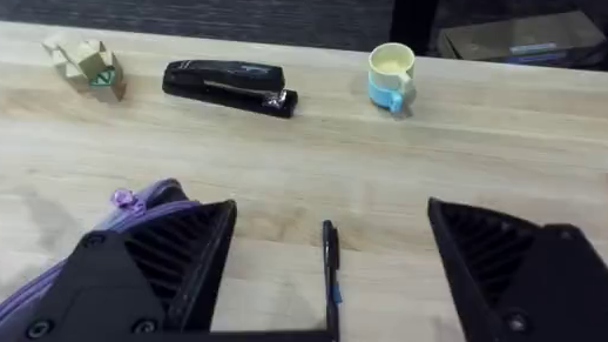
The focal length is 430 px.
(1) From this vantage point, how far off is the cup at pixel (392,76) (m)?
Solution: approx. 0.510 m
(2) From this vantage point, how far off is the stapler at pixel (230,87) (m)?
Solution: approx. 0.564 m
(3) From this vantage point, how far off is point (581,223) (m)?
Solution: approx. 0.466 m
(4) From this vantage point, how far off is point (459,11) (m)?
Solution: approx. 2.026 m
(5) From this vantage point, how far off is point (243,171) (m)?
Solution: approx. 0.525 m
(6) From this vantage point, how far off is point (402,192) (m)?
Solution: approx. 0.499 m
